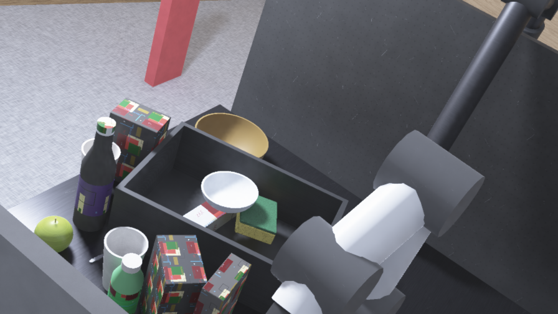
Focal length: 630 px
The z-distance from the camera to the box seen at column 173, row 276 is 92.8cm.
The z-distance from the camera to the sponge seen at column 258, row 220 is 119.6cm.
The z-distance from the camera to the bottle seen at column 127, row 283 is 97.2cm.
The z-distance from the camera to the bowl seen at column 229, row 191 is 124.2cm.
The z-distance from the camera to the surface at column 479, row 85 is 122.4cm.
The z-distance from the camera to the surface at column 324, row 183 is 149.5cm.
The z-distance from the camera to the surface at column 175, row 268 is 94.0cm.
